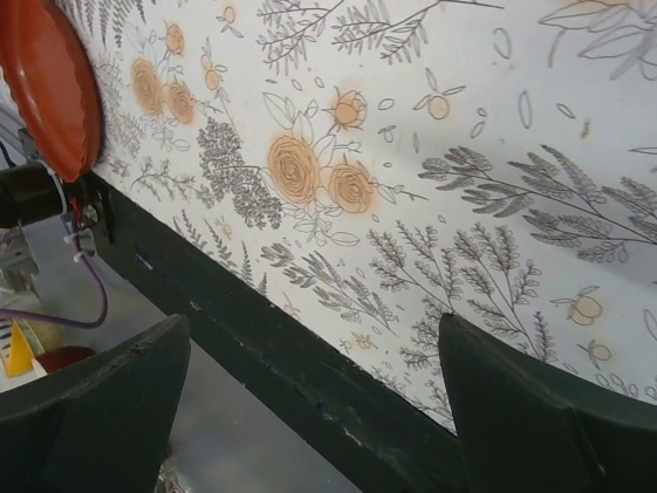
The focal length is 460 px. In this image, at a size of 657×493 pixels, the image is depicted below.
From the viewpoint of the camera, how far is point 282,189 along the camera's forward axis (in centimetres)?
27.4

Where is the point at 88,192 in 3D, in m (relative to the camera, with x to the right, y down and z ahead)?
(-0.251, -0.056, 0.475)

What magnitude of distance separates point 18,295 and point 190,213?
747 millimetres

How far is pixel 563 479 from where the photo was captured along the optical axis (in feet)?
0.237

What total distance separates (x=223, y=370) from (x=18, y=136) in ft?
1.361

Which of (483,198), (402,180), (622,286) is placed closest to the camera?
(622,286)

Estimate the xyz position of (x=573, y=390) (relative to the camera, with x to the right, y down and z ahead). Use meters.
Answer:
(0.045, 0.027, 0.084)

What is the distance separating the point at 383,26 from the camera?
194mm

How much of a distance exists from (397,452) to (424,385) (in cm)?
7.0

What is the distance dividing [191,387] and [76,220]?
232mm

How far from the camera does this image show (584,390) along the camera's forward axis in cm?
8.5

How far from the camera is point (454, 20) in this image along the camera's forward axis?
174 mm

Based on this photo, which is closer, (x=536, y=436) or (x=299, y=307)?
(x=536, y=436)

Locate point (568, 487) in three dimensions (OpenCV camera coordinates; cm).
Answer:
(3.8, 3.8, 7.1)

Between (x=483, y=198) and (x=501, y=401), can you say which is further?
(x=483, y=198)

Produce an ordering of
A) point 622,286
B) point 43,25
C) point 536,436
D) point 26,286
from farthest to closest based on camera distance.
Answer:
point 26,286, point 43,25, point 622,286, point 536,436

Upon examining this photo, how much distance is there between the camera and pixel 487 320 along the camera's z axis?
0.214 m

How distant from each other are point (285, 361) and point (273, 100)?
195 mm

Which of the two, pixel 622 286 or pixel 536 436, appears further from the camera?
pixel 622 286

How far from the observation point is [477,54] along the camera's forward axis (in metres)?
0.173

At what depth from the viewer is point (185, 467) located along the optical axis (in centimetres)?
66.4

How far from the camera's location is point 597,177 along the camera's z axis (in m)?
0.162

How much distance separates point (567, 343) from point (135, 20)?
32.1 cm
